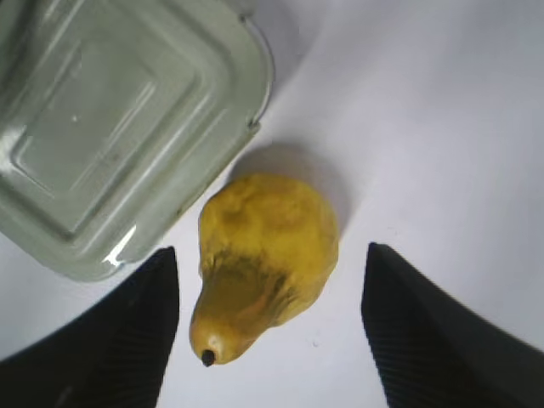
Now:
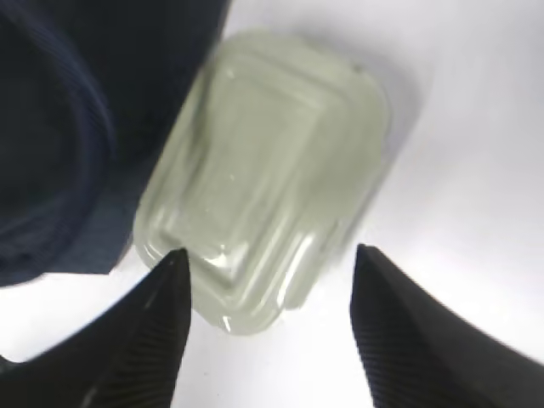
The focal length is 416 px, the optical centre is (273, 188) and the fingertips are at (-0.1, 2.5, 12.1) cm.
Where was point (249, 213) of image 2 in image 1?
[97, 165]
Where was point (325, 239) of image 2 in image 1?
[182, 203]
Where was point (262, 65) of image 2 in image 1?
out of view
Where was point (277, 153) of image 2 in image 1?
[138, 104]
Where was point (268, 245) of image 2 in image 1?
[118, 203]
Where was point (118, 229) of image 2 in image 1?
out of view
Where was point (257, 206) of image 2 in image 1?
[108, 159]
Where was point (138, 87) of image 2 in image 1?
out of view
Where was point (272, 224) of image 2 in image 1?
[125, 184]
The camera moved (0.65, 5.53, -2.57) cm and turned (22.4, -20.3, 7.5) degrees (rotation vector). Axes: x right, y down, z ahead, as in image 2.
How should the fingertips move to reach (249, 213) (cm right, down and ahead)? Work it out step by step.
Match in image 1: (97, 165)
Lens distortion: small
Without the rotation = (97, 165) rotated by (-22.4, 20.3, -7.5) degrees = (259, 343)
Disparity in y = 343 - 213 = 130 px
Pixels from centre = 343 - 188 = 155 px
Depth = (focal length * move down - pixels from centre * move ahead) / disparity = (416 * 5.53 - 155 * (-2.57)) / 130 = (2300.48 - (-398.35)) / 130 = 2698.83 / 130 = 20.8 cm
Right of the camera = (x - centre x) * depth / focal length = (249 - 273) * 20.8 / 416 = -1.2 cm
Down from the camera = (y - centre y) * depth / focal length = (213 - 188) * 20.8 / 416 = 1.2 cm
Offset = (right, down, depth) - fingertips = (-1.2, 1.2, 20.8) - (-0.1, 2.5, 12.1) = (-1.1, -1.3, 8.7) cm
Between the fingers? no
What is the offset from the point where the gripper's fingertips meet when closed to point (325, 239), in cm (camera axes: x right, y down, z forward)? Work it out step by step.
Match in image 1: (182, 203)
Lens distortion: small
Without the rotation = (182, 203) rotated by (-22.4, 20.3, -7.5) degrees = (346, 380)
Disparity in y = 380 - 239 = 141 px
Pixels from centre = 380 - 188 = 192 px
Depth = (focal length * move down - pixels from centre * move ahead) / disparity = (416 * 5.53 - 192 * (-2.57)) / 141 = (2300.48 - (-493.44)) / 141 = 2793.92 / 141 = 19.8 cm
Right of the camera = (x - centre x) * depth / focal length = (325 - 273) * 19.8 / 416 = 2.5 cm
Down from the camera = (y - centre y) * depth / focal length = (239 - 188) * 19.8 / 416 = 2.4 cm
Offset = (right, down, depth) - fingertips = (2.5, 2.4, 19.8) - (-0.1, 2.5, 12.1) = (2.6, -0.1, 7.7) cm
Between the fingers? no
